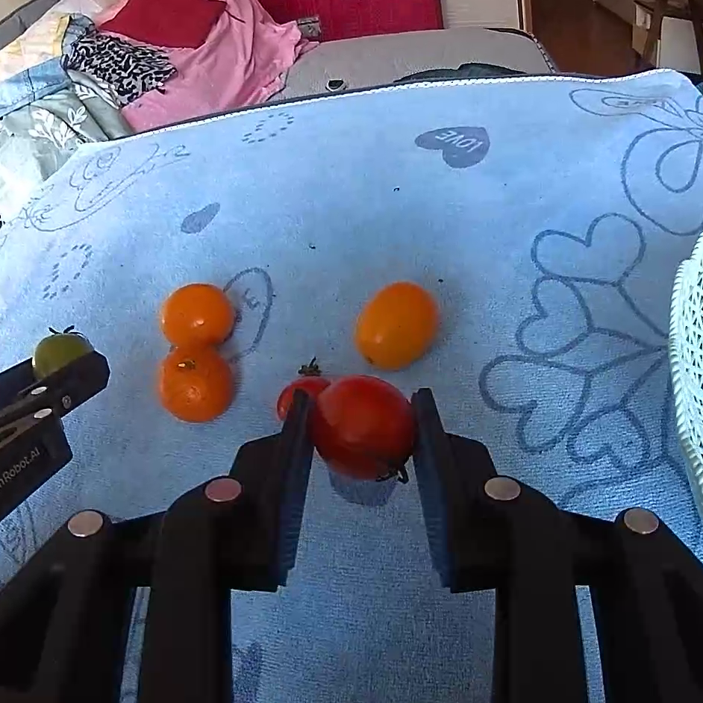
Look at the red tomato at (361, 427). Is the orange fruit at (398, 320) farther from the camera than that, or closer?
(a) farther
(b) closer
a

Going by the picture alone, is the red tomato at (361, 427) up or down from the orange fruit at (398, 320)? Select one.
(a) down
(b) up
a

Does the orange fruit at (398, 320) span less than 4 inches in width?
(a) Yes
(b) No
a

